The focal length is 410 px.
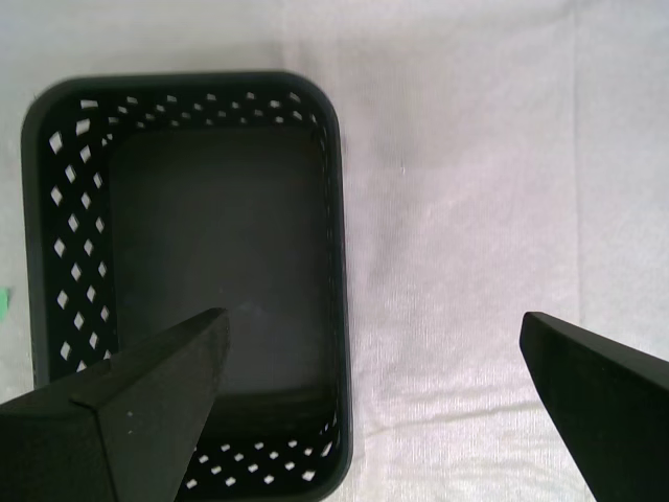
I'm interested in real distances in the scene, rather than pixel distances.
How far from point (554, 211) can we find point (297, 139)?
0.16 m

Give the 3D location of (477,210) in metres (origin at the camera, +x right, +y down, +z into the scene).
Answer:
(0.079, -0.025, 0.237)

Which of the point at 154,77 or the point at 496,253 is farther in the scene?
the point at 496,253

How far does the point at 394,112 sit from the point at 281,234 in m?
0.10

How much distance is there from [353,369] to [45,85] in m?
0.24

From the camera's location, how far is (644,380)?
0.07 meters

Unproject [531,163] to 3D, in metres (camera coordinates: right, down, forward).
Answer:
(0.111, -0.053, 0.237)

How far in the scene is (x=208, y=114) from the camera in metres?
0.21

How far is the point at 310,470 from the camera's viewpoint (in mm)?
197

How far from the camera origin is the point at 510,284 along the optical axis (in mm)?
238

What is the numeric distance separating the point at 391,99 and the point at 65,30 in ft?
0.61

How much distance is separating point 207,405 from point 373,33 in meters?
0.22

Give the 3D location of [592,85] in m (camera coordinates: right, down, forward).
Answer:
(0.148, -0.099, 0.237)

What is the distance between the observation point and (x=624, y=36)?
0.24 metres

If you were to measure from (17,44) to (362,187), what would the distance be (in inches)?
8.20

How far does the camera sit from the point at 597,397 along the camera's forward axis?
7.9 cm

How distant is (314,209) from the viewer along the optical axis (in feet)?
0.76

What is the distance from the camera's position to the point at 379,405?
237 mm

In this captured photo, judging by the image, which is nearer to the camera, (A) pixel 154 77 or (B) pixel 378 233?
(A) pixel 154 77

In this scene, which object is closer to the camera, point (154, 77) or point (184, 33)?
point (154, 77)

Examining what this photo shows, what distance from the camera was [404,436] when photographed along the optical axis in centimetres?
23.8
